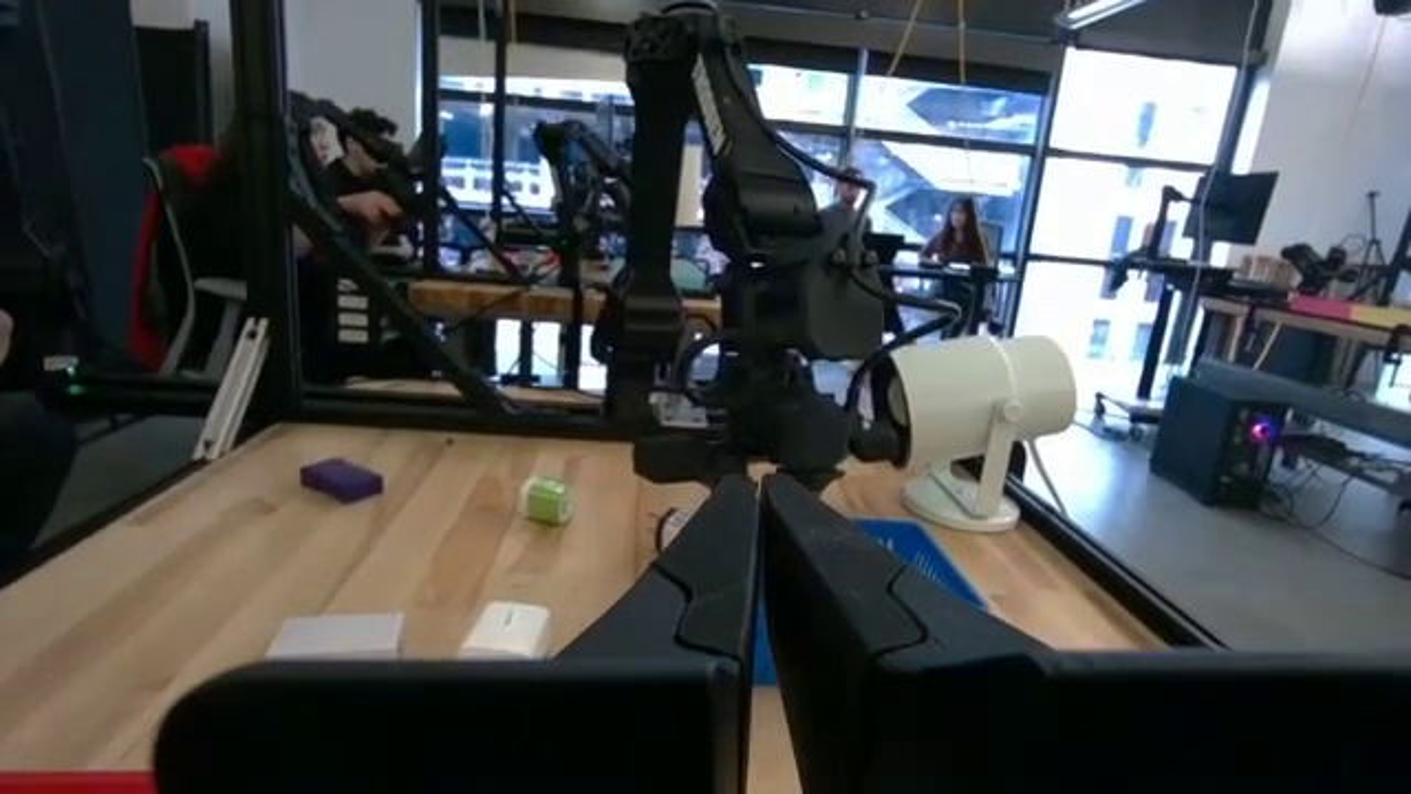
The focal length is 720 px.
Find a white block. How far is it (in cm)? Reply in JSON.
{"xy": [331, 636], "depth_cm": 38.7}
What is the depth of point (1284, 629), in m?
2.005
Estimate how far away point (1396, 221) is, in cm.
323.7
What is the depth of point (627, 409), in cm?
76.0
